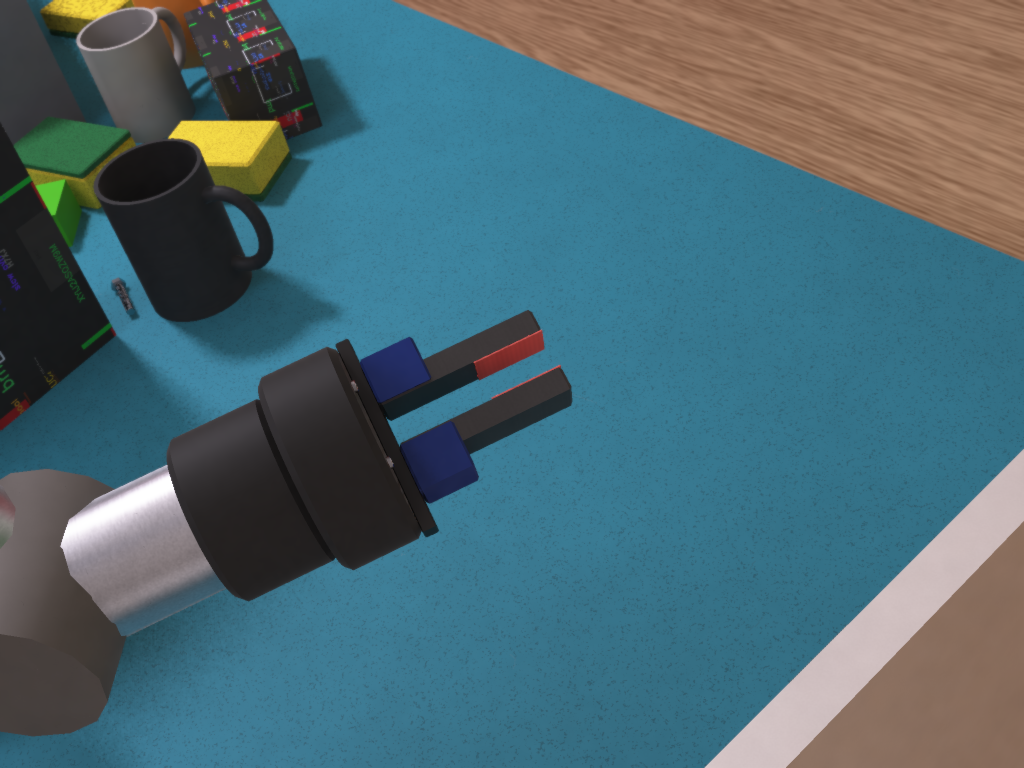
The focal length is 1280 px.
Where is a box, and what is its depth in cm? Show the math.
Location: (253, 65)
Edges: (212, 86), (296, 52)
Size in pixels = √((296 − 212)² + (86 − 52)²) = 91 px
Actual size ≈ 6.9 cm
Distance = focal length × actual size / size in pixels = 1280 × 6.9 / 91 = 97.1 cm
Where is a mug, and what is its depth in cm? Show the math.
Location: (180, 228)
Edges: (148, 142), (231, 305)
Size in pixels = √((231 − 148)² + (305 − 142)²) = 183 px
Actual size ≈ 12.1 cm
Distance = focal length × actual size / size in pixels = 1280 × 12.1 / 183 = 84.6 cm
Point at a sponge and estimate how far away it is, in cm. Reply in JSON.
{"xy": [71, 154], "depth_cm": 98.7}
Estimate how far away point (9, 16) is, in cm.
99.9
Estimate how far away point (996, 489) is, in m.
0.495
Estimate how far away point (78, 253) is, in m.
0.952
